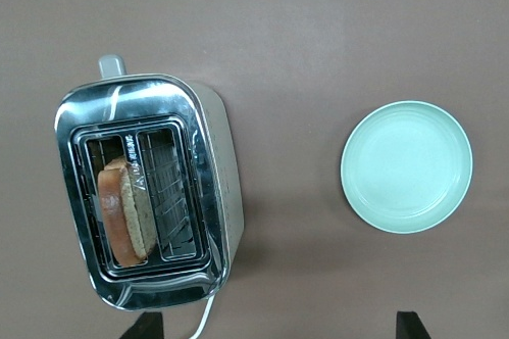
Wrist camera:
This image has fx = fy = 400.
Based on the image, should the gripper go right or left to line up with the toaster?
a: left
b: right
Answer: a
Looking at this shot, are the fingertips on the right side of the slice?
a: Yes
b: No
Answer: a
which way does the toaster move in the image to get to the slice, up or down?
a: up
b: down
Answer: b
